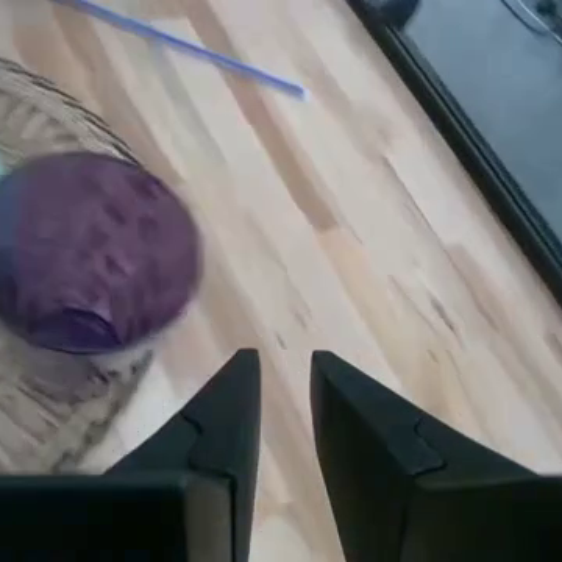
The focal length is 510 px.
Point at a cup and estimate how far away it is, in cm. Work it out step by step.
Pixel: (85, 248)
Endpoints: (2, 177), (164, 329)
Size in pixels = sqrt((164 - 2)**2 + (329 - 177)**2) = 222 px
Physical size ~ 8.9 cm
Depth = focal length * physical size / size in pixels = 510 * 8.9 / 222 = 20.4 cm
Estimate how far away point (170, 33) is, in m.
0.50
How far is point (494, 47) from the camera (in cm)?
253.7
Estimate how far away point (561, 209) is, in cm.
213.0
